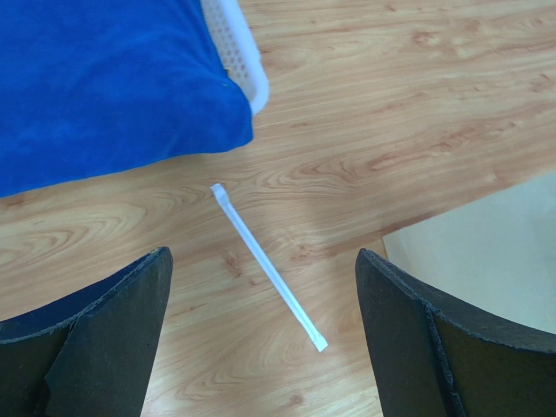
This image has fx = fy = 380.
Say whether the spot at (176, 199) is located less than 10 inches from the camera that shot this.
no
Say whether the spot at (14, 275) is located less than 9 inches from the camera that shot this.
no
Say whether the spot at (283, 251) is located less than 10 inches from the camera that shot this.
no
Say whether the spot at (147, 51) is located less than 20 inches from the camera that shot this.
yes
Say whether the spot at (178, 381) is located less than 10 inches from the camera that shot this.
no
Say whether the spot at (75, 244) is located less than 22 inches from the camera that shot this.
yes
